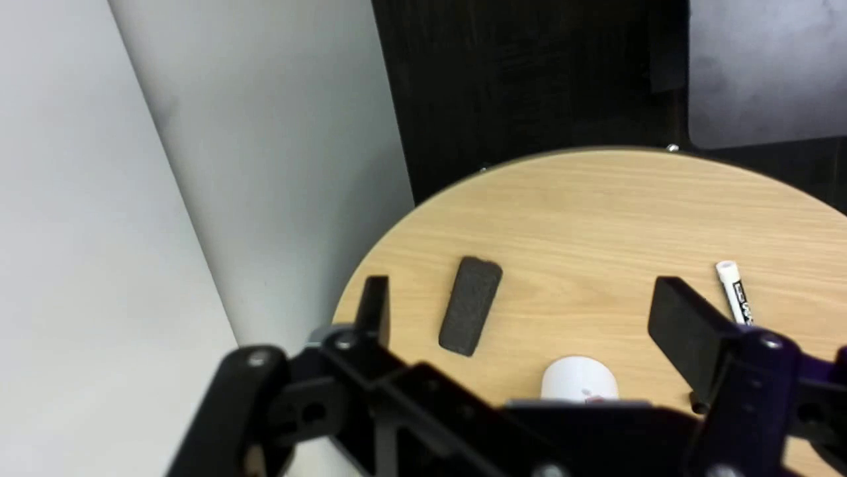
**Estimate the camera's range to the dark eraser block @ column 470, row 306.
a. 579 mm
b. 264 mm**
a

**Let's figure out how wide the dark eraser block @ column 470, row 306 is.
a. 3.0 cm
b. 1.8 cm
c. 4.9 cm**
c

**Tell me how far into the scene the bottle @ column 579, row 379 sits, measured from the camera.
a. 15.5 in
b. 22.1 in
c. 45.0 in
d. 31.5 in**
b

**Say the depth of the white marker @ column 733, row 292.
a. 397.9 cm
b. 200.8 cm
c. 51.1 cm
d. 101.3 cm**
c

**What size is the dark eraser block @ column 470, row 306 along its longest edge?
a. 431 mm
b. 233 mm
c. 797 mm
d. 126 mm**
d

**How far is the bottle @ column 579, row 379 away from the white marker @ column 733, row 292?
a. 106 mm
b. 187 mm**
b

